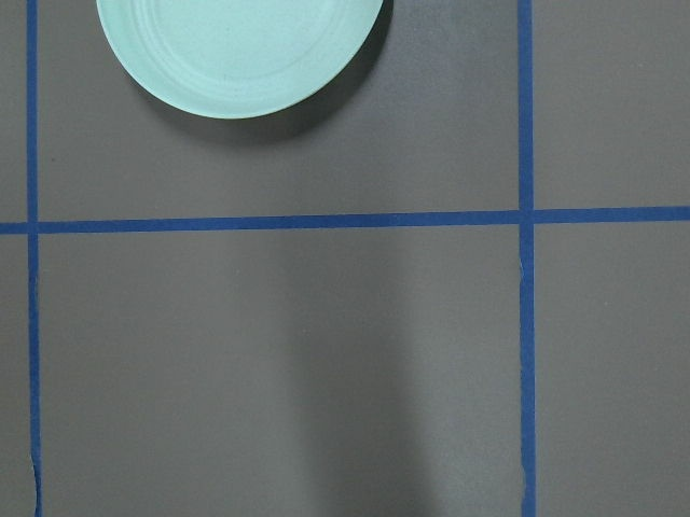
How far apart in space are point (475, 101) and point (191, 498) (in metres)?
0.39

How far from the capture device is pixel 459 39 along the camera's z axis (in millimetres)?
369

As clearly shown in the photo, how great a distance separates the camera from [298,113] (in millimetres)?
389

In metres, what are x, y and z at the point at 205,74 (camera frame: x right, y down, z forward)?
(-0.110, -0.144, 0.392)

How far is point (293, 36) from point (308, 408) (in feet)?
0.95

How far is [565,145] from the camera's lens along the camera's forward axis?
14.13 inches

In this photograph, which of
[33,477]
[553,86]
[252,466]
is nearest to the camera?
[553,86]

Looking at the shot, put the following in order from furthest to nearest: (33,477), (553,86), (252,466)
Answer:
1. (33,477)
2. (252,466)
3. (553,86)

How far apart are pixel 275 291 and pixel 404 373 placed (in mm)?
119

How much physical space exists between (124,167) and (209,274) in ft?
0.38

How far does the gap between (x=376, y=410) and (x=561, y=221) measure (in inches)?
7.77

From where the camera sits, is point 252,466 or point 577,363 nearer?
point 577,363

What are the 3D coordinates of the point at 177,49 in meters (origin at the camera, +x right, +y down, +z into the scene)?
(-0.134, -0.166, 0.395)

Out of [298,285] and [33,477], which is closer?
[298,285]

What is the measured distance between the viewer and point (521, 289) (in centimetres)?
36.5

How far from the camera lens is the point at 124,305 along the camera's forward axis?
41.5 cm

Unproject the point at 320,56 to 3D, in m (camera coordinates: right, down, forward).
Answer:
(-0.018, -0.150, 0.373)

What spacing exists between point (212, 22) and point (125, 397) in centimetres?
31.6

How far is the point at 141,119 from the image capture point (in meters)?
0.41

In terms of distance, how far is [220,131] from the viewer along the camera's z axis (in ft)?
1.31

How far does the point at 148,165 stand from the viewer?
1.345 feet

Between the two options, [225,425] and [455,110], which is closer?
[455,110]

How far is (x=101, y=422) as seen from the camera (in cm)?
42.0
